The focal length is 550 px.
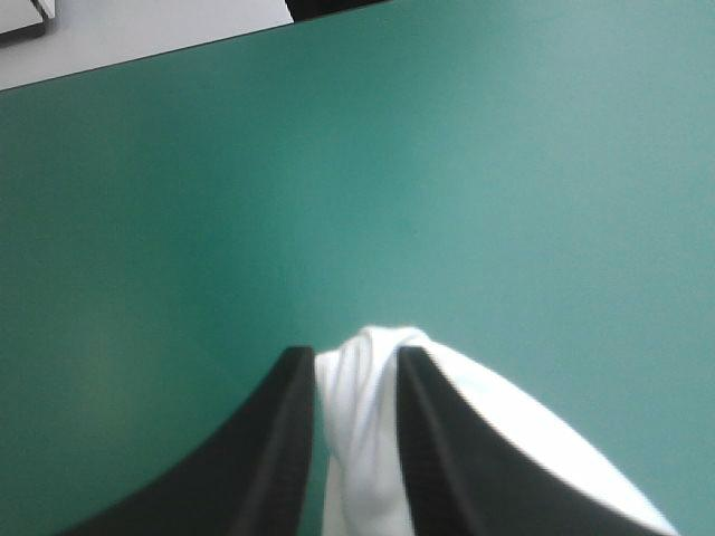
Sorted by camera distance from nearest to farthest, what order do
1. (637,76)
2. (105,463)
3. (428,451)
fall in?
(428,451) < (105,463) < (637,76)

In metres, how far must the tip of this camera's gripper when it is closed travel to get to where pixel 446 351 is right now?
0.122

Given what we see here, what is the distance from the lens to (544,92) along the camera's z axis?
31.2 centimetres

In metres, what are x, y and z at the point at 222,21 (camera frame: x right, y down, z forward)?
(-0.407, -0.686, 1.741)

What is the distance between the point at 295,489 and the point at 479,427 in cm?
3.3

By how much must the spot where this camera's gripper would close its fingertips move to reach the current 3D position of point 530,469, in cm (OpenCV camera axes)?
(2.2, -0.1, -4.7)

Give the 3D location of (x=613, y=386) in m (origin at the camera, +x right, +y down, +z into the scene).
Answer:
(0.104, 0.059, 0.223)

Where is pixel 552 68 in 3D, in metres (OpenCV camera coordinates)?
(0.115, -0.099, 0.321)

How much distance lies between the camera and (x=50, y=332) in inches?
10.28

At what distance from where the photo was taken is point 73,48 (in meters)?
1.753

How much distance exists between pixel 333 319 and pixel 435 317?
46mm

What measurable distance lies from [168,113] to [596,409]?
27.5 cm

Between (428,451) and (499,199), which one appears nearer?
(428,451)

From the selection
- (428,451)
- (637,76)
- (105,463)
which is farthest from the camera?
(637,76)

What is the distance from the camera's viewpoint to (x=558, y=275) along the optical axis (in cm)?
25.1

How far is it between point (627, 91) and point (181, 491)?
315 mm

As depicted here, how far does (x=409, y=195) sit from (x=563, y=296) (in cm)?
8.8

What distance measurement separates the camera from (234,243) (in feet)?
0.910

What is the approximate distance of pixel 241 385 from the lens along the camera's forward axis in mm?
237

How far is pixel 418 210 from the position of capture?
27.7 cm

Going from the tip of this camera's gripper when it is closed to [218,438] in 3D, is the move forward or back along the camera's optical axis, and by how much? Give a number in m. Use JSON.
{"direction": "back", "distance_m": 0.039}

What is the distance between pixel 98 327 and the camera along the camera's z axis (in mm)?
260

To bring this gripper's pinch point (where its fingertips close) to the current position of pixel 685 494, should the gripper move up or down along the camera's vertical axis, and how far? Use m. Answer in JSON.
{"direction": "down", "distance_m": 0.060}

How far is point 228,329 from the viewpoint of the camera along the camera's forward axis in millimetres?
252

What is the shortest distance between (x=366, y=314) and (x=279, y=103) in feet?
0.485

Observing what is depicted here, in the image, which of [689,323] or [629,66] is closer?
[689,323]

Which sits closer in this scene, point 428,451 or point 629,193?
point 428,451
